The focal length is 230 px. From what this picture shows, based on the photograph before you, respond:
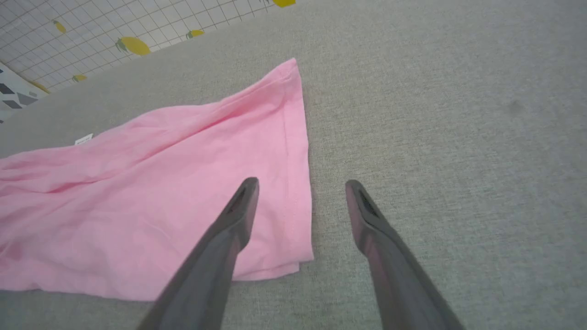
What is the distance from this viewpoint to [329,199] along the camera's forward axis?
0.517 feet

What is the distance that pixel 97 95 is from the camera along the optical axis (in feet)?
1.118

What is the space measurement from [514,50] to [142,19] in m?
1.028

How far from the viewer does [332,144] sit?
177 millimetres

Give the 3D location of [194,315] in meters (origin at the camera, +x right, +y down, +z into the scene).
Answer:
(-0.025, 0.038, 0.056)

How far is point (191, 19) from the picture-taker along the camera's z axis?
79.2 cm

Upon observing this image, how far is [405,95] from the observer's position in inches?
7.21

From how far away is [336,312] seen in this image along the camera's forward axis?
0.420ft

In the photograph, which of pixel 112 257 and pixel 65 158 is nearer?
pixel 112 257

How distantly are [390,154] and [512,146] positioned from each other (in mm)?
77

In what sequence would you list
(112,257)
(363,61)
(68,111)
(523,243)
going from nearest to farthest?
(523,243) < (112,257) < (363,61) < (68,111)

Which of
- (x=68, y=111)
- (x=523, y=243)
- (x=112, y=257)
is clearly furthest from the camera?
(x=68, y=111)

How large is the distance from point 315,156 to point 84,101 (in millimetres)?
396

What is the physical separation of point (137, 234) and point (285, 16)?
31.5cm

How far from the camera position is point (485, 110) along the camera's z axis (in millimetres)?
161

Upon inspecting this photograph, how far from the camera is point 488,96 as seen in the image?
16.7 cm

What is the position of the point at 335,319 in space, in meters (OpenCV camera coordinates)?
(0.024, 0.088, 0.127)

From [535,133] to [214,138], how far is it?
0.765ft

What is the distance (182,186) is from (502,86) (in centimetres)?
26.1

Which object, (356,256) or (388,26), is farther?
(388,26)

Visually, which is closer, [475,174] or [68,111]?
[475,174]

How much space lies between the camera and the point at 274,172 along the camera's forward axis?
0.169 meters

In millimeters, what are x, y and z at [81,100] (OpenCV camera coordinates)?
(-338, -102, 350)
